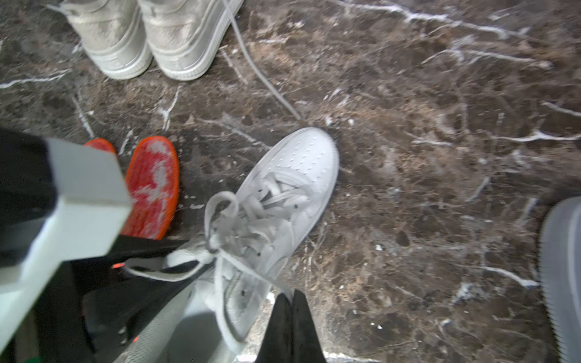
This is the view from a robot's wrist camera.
What's the range from the camera to point (437, 179)? 25.6 cm
Which of point (215, 111) and point (327, 316) is the camera farther from? point (215, 111)
Looking at this photo, what's the depth of point (189, 219)? 26.3 cm
Estimate how far from the lens point (153, 214) is. 25.5 cm
